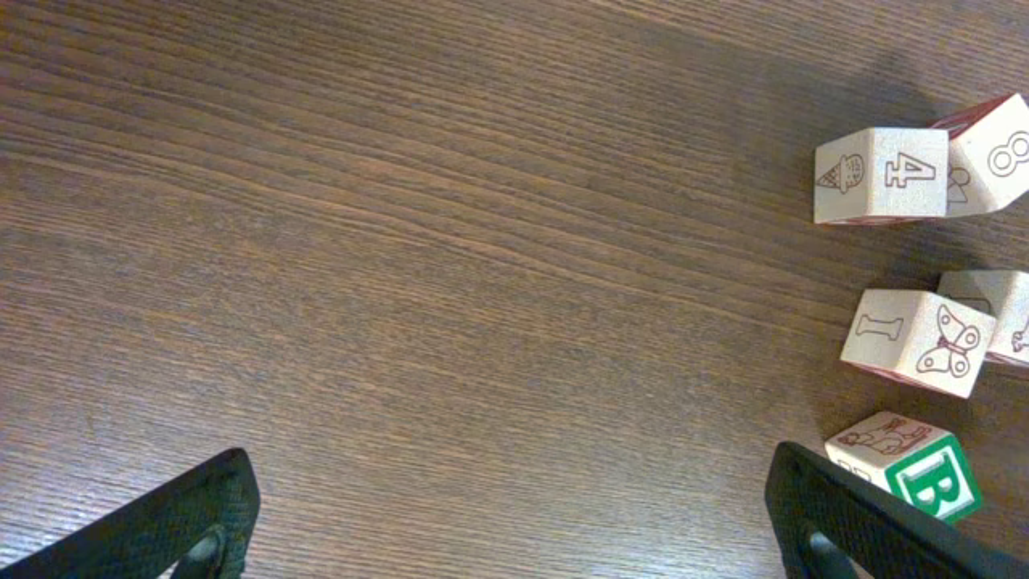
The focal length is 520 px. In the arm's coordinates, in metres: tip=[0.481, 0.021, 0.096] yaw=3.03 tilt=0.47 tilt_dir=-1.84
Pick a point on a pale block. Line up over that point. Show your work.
Pale block: at (880, 168)
Going straight down, the gripper lands at: (492, 380)
Error right in the picture ≈ 0.130 m
Error up in the picture ≈ 0.077 m
Picture right, in the arm's axes = (cos(yaw), sin(yaw)) = (cos(3.03), sin(3.03)) = (-0.994, 0.111)
Picture up, in the arm's axes = (-sin(yaw), cos(yaw)) = (-0.111, -0.994)
Move = error right × picture right + error up × picture up = 0.130 × (-0.994, 0.111) + 0.077 × (-0.111, -0.994) = (-0.138, -0.062) m
New position = tip + move = (0.481, 0.021) + (-0.138, -0.062) = (0.343, -0.041) m
Length of the move = √((-0.138)² + (-0.062)²) = 0.151 m
Lined up before the move (within 0.02 m)? 0.151 ≥ 0.02, so no
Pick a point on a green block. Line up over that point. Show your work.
Green block: at (930, 480)
Going straight down, the gripper lands at: (492, 380)
Error right in the picture ≈ 0.152 m
Error up in the picture ≈ -0.031 m
Picture right, in the arm's axes = (cos(yaw), sin(yaw)) = (cos(3.03), sin(3.03)) = (-0.994, 0.111)
Picture up, in the arm's axes = (-sin(yaw), cos(yaw)) = (-0.111, -0.994)
Move = error right × picture right + error up × picture up = 0.152 × (-0.994, 0.111) + (-0.031) × (-0.111, -0.994) = (-0.148, 0.048) m
New position = tip + move = (0.481, 0.021) + (-0.148, 0.048) = (0.333, 0.069) m
Length of the move = √((-0.148)² + 0.048²) = 0.156 m
Lined up before the move (within 0.02 m)? 0.156 ≥ 0.02, so no
